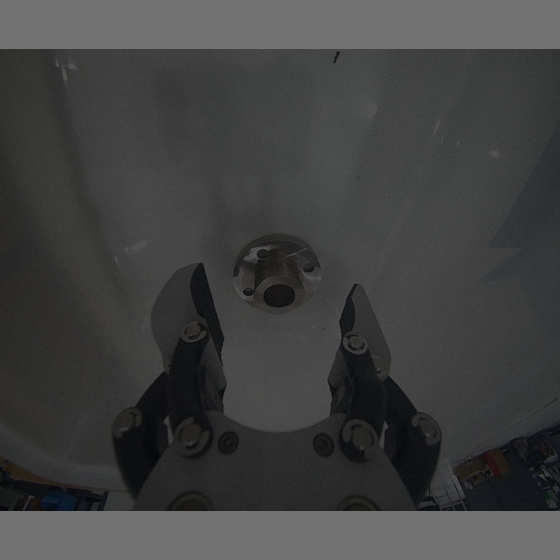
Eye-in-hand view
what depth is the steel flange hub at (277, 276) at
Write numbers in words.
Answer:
twelve centimetres
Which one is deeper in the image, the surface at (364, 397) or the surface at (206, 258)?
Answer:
the surface at (206, 258)
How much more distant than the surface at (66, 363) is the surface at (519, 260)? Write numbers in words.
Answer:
two centimetres
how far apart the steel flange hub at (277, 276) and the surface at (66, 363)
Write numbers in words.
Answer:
fifteen centimetres
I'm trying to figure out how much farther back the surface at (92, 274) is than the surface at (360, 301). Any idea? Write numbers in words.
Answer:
two centimetres
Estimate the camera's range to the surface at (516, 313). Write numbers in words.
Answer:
twenty-one centimetres
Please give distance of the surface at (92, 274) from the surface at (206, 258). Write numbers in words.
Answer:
eight centimetres
